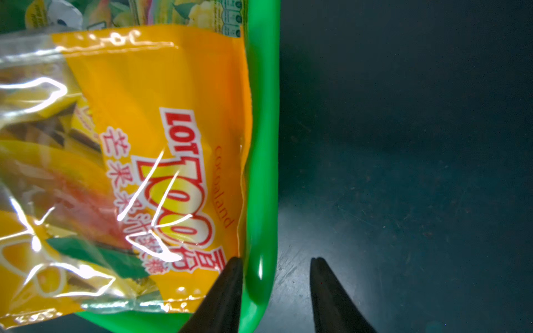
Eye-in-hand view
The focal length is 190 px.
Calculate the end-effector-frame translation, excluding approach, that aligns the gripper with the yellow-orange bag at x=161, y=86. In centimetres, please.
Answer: left: 5.1 and up: 8.0
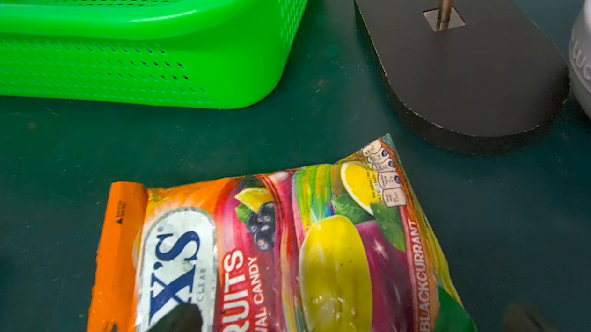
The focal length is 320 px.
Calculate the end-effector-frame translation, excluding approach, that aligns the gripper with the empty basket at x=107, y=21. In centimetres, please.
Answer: left: 12.7 and up: 6.9
